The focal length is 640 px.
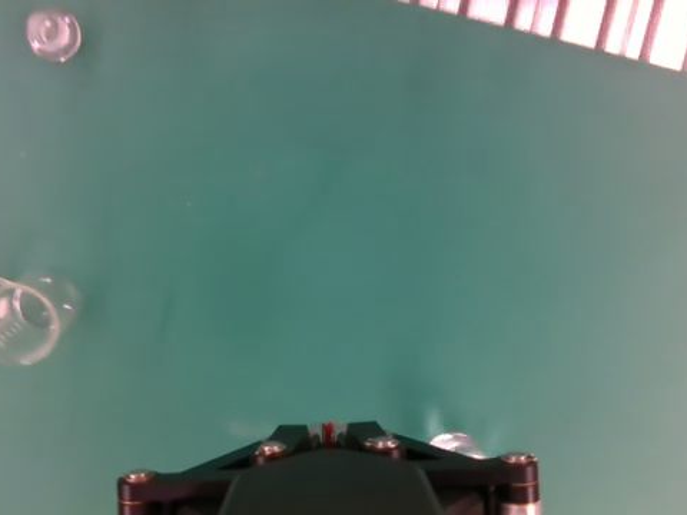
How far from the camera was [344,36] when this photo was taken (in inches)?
20.23

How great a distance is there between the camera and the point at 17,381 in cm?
53.3

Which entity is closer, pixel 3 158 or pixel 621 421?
pixel 3 158

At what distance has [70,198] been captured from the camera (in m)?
0.512

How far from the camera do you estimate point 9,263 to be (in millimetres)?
515

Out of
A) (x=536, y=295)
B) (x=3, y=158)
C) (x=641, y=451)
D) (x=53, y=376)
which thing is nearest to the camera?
(x=3, y=158)

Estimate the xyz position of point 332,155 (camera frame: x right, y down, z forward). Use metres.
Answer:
(-0.009, -0.084, 0.529)

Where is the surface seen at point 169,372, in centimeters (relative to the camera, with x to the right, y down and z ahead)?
(-14.8, 9.8, 54.7)

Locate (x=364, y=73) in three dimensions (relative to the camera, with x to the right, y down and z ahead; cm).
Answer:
(1.7, -14.7, 52.1)

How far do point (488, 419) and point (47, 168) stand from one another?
0.431 m

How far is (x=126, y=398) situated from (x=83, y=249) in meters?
0.131

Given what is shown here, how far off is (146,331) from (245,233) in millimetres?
117

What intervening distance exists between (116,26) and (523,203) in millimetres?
356

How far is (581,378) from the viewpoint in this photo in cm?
59.1

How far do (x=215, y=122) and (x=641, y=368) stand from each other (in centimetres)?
43.6

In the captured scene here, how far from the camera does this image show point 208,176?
52.1cm

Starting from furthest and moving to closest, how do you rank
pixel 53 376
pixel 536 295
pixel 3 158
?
pixel 536 295 → pixel 53 376 → pixel 3 158

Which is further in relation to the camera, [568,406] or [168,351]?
[568,406]

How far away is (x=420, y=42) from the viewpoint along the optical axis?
52.1 cm

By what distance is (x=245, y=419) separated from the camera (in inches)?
22.15

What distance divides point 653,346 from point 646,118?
0.672 ft

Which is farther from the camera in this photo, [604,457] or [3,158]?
[604,457]

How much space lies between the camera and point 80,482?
0.556 meters
